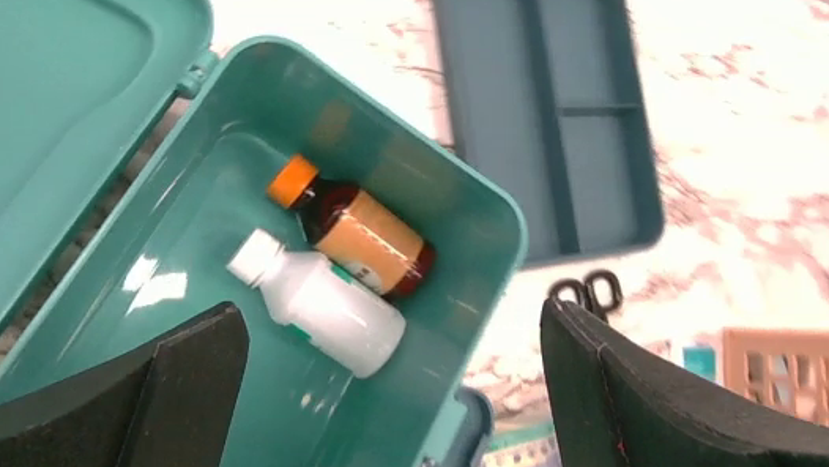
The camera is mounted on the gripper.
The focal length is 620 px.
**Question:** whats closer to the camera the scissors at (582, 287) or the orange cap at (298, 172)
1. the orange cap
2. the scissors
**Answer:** 1

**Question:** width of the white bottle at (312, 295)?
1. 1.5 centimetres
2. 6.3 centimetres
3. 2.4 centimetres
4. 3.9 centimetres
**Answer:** 4

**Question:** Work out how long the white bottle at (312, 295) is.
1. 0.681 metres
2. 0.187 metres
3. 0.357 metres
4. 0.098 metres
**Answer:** 4

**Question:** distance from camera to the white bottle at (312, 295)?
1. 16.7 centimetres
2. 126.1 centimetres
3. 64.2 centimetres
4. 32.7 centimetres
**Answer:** 4

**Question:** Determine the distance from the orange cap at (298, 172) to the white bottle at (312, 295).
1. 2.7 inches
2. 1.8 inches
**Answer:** 1

